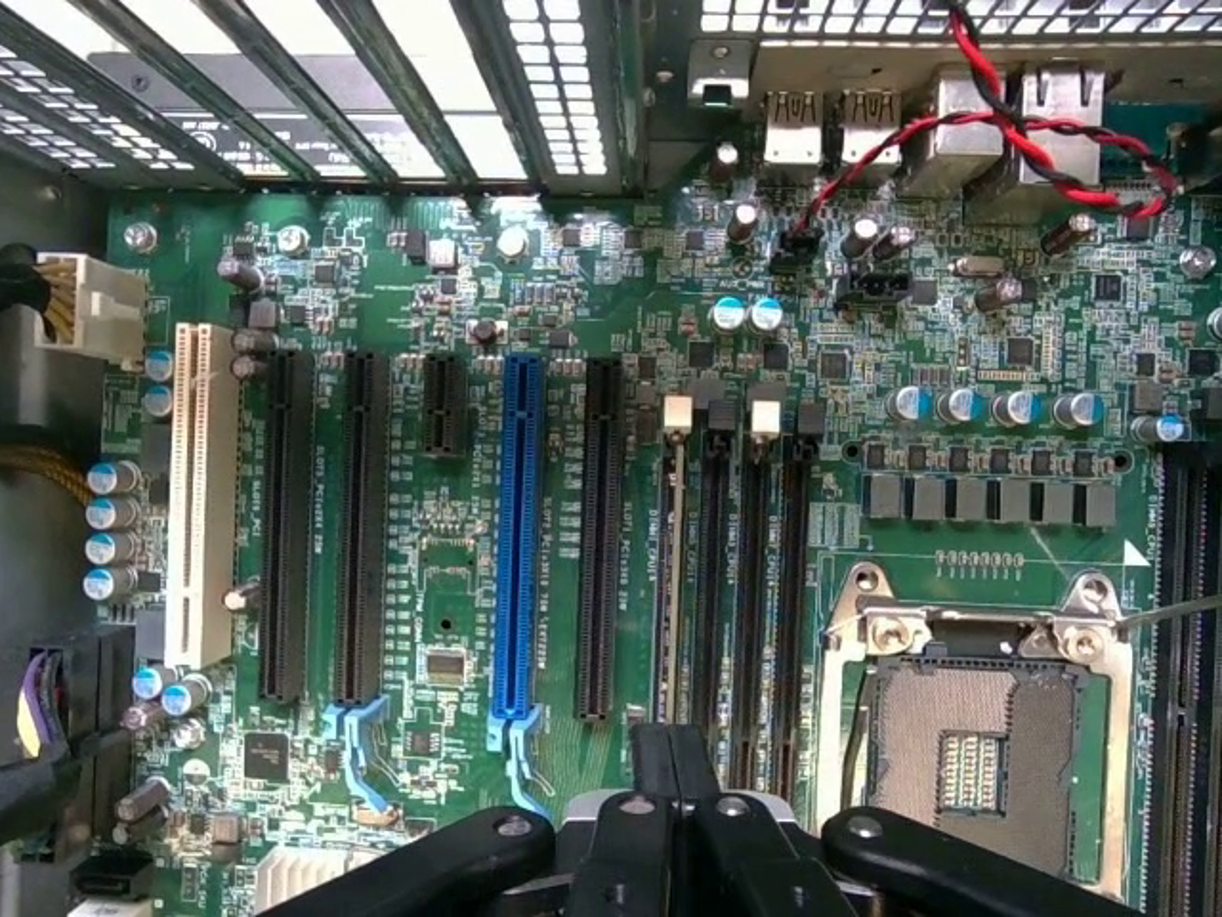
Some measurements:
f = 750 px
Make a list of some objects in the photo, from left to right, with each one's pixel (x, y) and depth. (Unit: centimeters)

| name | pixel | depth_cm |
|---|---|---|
| cylindrical capacitor | [102, 512] | 19.1 |
| cylindrical capacitor | [105, 583] | 19.1 |
| cylindrical capacitor | [117, 547] | 19.3 |
| cylindrical capacitor | [119, 476] | 19.2 |
| cylindrical capacitor | [153, 791] | 19.6 |
| cylindrical capacitor | [189, 694] | 19.2 |
| white PCI slot | [203, 469] | 18.4 |
| cylindrical capacitor | [241, 276] | 19.0 |
| black RAM slot | [287, 484] | 19.1 |
| black PCIe slot | [359, 597] | 19.0 |
| blue PCIe slot | [524, 375] | 18.8 |
| black PCIe slot | [604, 455] | 18.9 |
| cylindrical capacitor | [728, 314] | 18.4 |
| cylindrical capacitor | [743, 222] | 18.0 |
| cylindrical capacitor | [862, 234] | 17.8 |
| cylindrical capacitor | [894, 241] | 17.8 |
| cylindrical capacitor | [957, 405] | 18.1 |
| cylindrical capacitor | [1014, 409] | 18.0 |
| cylindrical capacitor | [1072, 409] | 18.0 |
| cylindrical capacitor | [1074, 230] | 17.6 |

